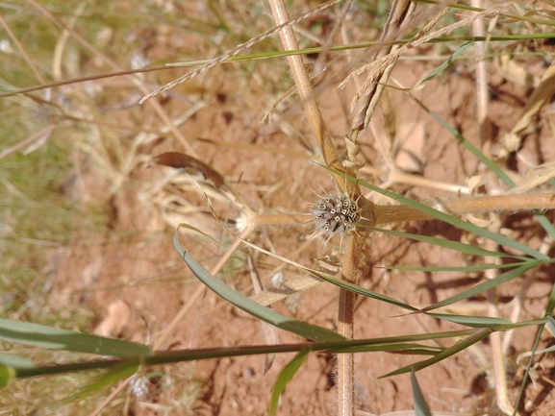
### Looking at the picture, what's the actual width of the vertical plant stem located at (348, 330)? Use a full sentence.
To grasp the vertical plant stem located at (348, 330), the gripper must open about 5 millimetres.

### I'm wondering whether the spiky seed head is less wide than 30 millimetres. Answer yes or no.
yes

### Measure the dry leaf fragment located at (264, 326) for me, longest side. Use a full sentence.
The real-world length of the dry leaf fragment located at (264, 326) comes to approximately 48 millimetres.

